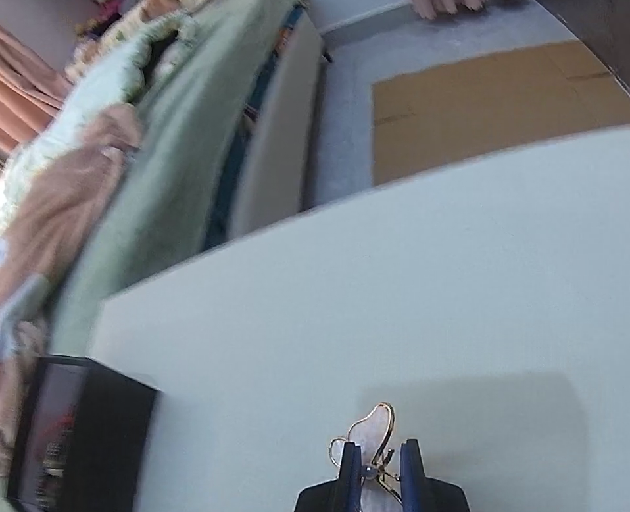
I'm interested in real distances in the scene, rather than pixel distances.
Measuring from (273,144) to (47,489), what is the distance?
73.2 centimetres

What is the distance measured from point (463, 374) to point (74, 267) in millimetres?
500

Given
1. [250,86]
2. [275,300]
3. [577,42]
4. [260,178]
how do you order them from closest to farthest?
[275,300], [260,178], [250,86], [577,42]

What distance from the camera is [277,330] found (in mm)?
218

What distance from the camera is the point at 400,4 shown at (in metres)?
1.375

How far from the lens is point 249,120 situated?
778 millimetres

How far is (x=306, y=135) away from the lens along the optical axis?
1.007 m

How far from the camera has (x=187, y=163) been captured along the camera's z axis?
0.554 m

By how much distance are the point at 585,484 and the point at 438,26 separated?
5.272ft

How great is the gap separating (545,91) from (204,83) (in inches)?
31.42

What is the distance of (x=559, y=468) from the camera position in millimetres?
110

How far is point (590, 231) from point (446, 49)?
4.196 ft

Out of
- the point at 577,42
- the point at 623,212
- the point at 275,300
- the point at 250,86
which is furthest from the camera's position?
the point at 577,42

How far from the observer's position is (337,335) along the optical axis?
0.196 metres

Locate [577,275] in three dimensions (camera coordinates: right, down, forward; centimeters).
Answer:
(11.1, 0.3, 14.8)

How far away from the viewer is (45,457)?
0.228m

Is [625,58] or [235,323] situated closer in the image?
[235,323]

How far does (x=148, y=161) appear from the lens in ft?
1.756

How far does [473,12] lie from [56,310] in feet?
5.313

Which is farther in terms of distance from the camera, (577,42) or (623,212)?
(577,42)

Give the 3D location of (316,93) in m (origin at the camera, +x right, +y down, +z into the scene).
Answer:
(-0.012, -0.584, 1.370)

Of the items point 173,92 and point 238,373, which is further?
point 173,92

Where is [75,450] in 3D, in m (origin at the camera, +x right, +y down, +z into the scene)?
(-0.141, 0.097, 0.180)
